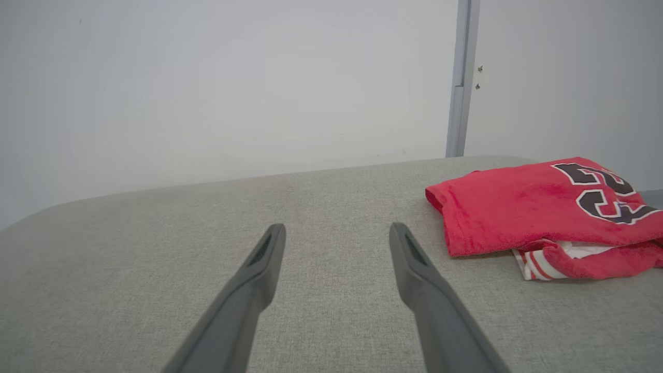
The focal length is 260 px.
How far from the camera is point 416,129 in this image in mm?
618

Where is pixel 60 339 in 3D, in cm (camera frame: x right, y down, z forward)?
(-25.8, 14.6, 22.8)

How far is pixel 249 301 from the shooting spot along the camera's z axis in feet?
0.237

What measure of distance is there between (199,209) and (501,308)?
0.395 m

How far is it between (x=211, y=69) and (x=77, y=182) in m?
0.528

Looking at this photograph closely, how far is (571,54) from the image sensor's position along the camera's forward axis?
570 mm

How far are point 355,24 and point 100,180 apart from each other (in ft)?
2.550

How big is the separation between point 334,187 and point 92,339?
31.4 cm

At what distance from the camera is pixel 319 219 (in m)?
0.324

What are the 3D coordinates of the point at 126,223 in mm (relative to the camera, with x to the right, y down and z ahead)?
(-323, 59, 395)

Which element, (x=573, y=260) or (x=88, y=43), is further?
(x=88, y=43)

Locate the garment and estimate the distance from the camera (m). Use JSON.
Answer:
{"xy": [507, 207], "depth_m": 0.247}

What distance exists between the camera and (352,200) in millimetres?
355

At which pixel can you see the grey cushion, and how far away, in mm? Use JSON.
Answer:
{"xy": [311, 311], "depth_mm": 220}

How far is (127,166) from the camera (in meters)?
0.669

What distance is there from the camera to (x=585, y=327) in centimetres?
17.8

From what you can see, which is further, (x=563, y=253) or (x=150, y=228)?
(x=150, y=228)

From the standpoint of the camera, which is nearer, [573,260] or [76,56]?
[573,260]

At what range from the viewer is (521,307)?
19.8 centimetres
